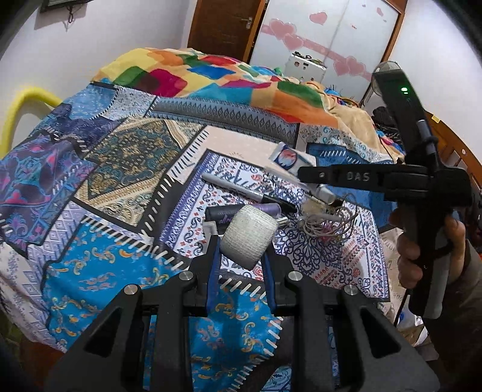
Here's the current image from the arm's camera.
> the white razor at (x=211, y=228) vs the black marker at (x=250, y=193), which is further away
The black marker.
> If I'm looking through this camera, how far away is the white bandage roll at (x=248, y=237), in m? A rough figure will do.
Approx. 0.10 meters.
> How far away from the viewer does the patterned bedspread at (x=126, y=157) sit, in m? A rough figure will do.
Approx. 0.24 meters.
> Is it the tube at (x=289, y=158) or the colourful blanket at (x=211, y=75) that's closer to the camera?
The tube.
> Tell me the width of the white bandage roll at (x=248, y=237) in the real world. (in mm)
Approx. 25 millimeters.
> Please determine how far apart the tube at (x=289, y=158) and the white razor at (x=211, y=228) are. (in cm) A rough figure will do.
Approx. 13 centimeters.
